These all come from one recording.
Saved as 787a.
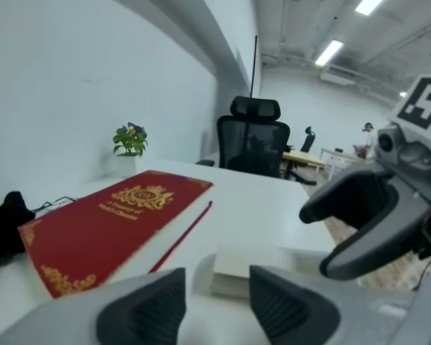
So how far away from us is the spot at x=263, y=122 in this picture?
102.8 centimeters.
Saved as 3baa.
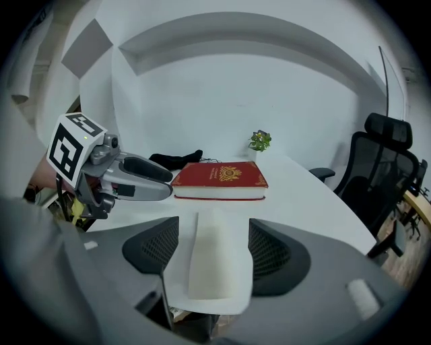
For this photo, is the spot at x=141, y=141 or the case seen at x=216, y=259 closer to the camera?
The case seen at x=216, y=259.
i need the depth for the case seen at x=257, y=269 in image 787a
7.8 centimeters.
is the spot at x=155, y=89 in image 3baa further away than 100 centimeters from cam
No.
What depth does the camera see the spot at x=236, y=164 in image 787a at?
106.1 centimeters.
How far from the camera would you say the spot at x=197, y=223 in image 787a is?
24.1 centimeters.
